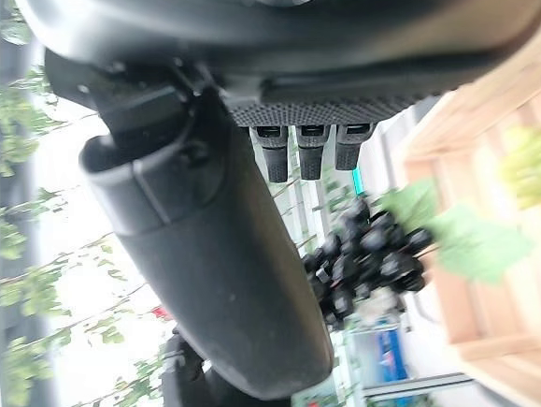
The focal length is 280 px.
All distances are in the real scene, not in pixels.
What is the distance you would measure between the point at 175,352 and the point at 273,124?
0.17 meters

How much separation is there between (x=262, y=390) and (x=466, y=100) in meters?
0.37

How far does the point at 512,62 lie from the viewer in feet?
0.83

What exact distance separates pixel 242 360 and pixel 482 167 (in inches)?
19.90

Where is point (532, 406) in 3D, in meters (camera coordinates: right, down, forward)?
(0.270, 0.210, 0.274)

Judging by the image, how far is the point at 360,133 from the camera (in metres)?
0.14

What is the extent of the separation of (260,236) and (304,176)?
121 millimetres

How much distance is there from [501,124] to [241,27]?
47.6 centimetres

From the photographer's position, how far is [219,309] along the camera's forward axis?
6.6 centimetres

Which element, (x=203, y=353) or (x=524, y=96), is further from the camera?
(x=524, y=96)

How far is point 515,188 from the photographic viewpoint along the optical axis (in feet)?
1.13

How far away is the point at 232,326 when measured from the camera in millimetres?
69

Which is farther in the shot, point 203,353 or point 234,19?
point 203,353

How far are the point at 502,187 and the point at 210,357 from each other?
0.49 m

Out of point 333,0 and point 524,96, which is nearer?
point 333,0

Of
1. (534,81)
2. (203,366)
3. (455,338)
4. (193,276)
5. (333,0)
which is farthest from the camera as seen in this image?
(455,338)

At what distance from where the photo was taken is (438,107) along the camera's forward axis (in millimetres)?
329

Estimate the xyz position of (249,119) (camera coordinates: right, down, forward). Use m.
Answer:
(-0.006, -0.024, 0.081)

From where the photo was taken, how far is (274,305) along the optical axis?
0.07 meters

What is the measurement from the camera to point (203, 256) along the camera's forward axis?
2.37 inches

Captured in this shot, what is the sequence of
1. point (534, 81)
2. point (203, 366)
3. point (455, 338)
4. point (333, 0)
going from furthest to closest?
1. point (455, 338)
2. point (534, 81)
3. point (203, 366)
4. point (333, 0)

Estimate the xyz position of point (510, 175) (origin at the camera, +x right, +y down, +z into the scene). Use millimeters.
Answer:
(302, -35, 348)

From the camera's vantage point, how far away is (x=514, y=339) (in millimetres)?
406
